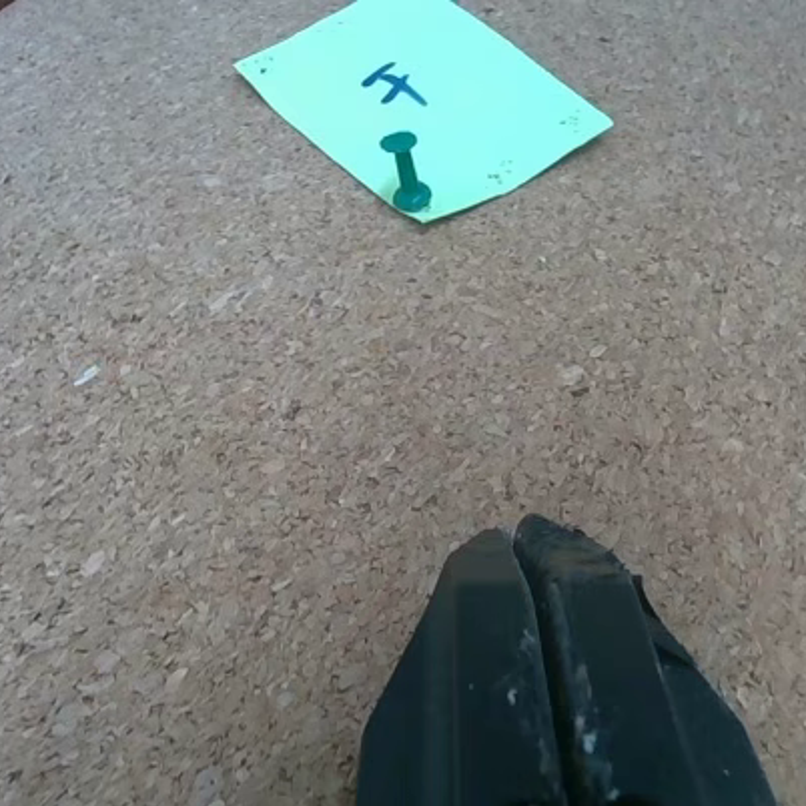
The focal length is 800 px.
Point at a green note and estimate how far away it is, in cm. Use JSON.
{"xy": [383, 69], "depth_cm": 17.9}
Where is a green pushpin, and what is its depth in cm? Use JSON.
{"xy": [410, 199], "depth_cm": 14.9}
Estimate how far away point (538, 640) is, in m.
0.07
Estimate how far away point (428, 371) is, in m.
0.13
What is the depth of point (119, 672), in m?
0.10
